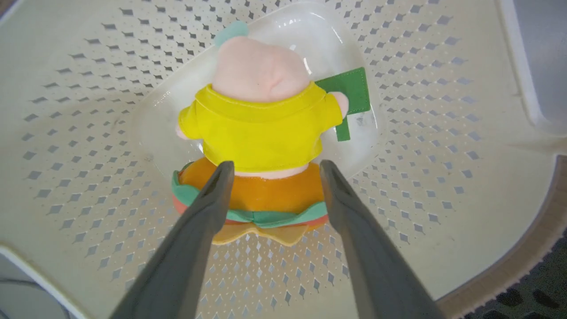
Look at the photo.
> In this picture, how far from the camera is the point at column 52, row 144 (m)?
0.147 m
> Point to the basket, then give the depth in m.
column 443, row 111, 0.156 m
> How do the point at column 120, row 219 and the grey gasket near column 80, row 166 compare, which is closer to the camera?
not in frame
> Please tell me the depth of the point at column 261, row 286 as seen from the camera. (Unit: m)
0.187 m
